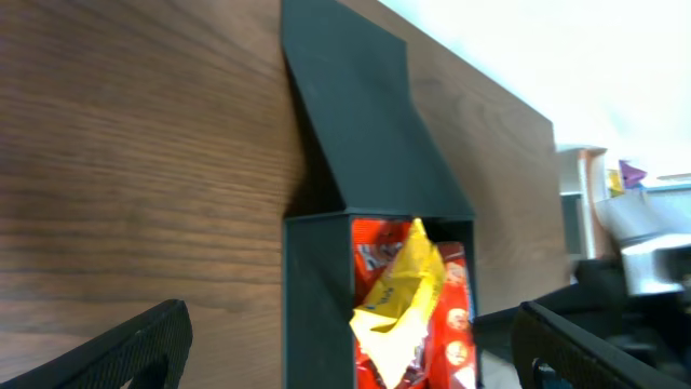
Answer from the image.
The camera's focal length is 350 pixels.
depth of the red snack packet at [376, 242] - 29 centimetres
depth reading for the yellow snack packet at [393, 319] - 24 centimetres
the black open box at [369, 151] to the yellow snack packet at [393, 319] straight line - 15 centimetres
